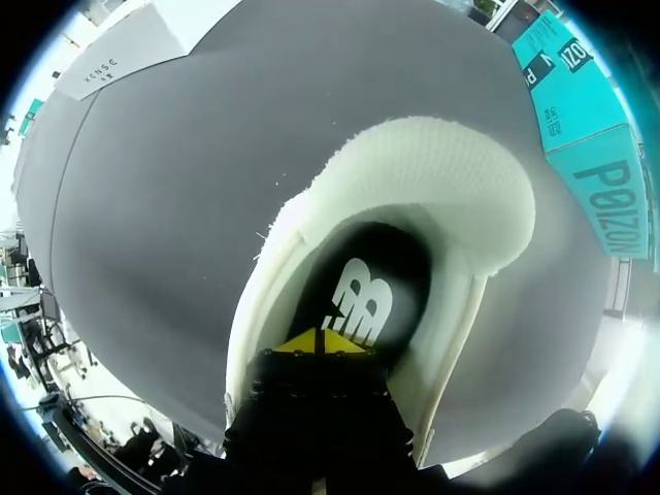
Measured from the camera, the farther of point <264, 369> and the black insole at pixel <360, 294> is the black insole at pixel <360, 294>.
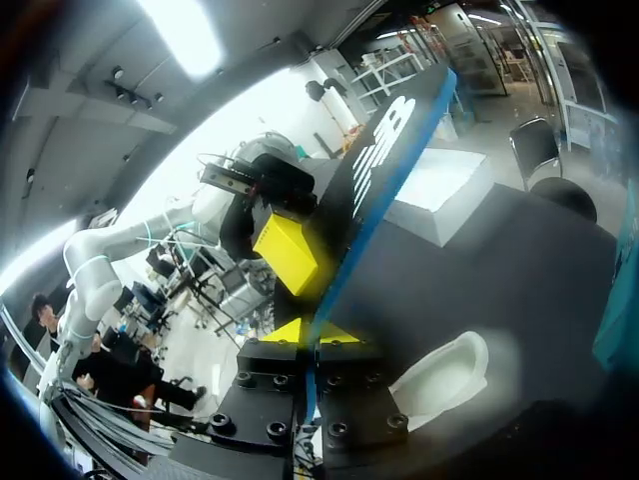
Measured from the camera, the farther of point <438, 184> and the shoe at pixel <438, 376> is point <438, 184>.
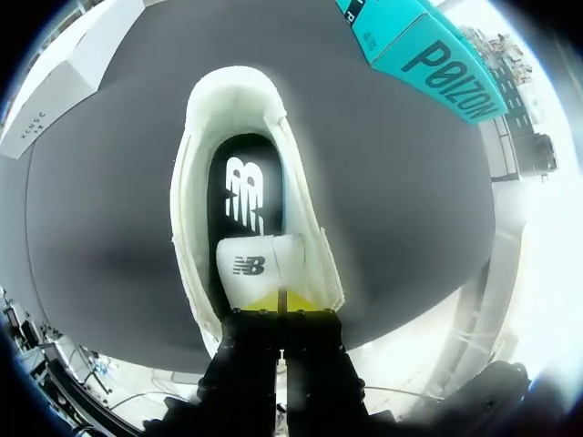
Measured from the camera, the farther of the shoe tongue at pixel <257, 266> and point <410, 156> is point <410, 156>.
